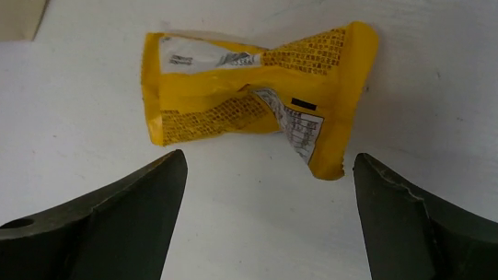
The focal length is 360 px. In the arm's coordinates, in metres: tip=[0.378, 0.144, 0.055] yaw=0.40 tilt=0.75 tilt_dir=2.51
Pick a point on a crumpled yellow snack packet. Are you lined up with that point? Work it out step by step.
Crumpled yellow snack packet: at (258, 92)
Going straight down, the gripper lands at: (304, 137)
Offset right in the image ~ -0.011 m
Offset up in the image ~ 0.026 m
Image right, in the arm's axes = (cos(yaw), sin(yaw)) = (cos(0.40), sin(0.40)) = (0.921, 0.389)
Image up, in the arm's axes = (-sin(yaw), cos(yaw)) = (-0.389, 0.921)
Move = offset right * image right + offset up * image up = -0.011 * (0.921, 0.389) + 0.026 * (-0.389, 0.921) = (-0.020, 0.020) m
Target = tip + move = (0.378, 0.144) + (-0.020, 0.020) = (0.358, 0.164) m
Length of the move = sqrt((-0.020)**2 + 0.020**2) = 0.028 m
Lined up (within 0.02 m)? 0.028 >= 0.02, so no
